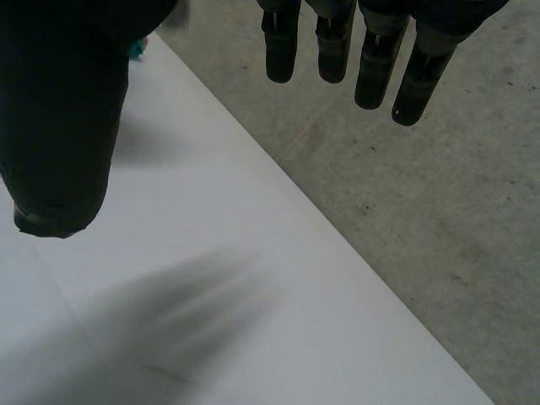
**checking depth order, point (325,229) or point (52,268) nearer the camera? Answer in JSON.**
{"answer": "point (52,268)"}

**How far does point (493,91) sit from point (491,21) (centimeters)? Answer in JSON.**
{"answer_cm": 11.3}

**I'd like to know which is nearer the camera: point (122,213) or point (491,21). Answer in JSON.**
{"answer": "point (122,213)"}

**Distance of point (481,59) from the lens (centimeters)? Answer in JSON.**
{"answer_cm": 55.0}

